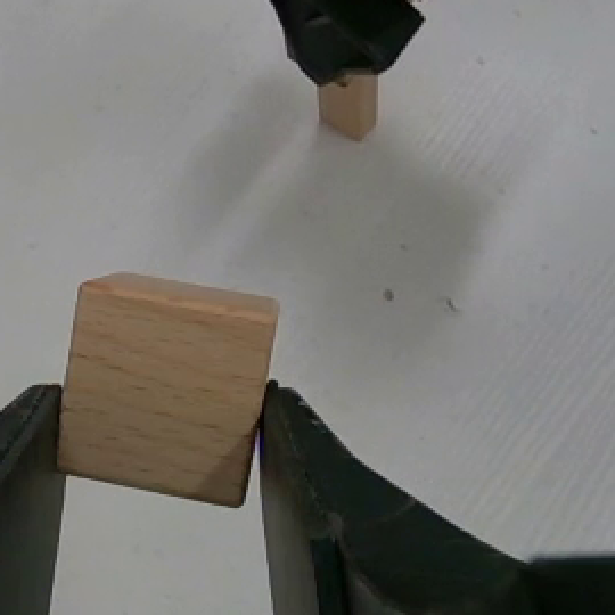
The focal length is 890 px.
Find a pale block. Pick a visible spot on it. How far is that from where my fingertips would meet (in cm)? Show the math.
Where the fingertips would meet: at (158, 406), depth ≈ 14.9 cm
Pale block: at (169, 388), depth ≈ 13.2 cm
Ahead = object depth - fingertip depth = 13.2 - 14.9 = -1.7 cm
Right of the fingertips ≈ 0.2 cm
Down from the fingertips ≈ -0.4 cm
Total distance = sqrt(ahead^2 + right^2 + down^2) = sqrt((-1.7)^2 + 0.2^2 + (-0.4)^2) = 1.8 cm
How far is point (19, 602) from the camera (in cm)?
11.3
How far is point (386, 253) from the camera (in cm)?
41.0
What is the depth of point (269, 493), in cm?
13.1
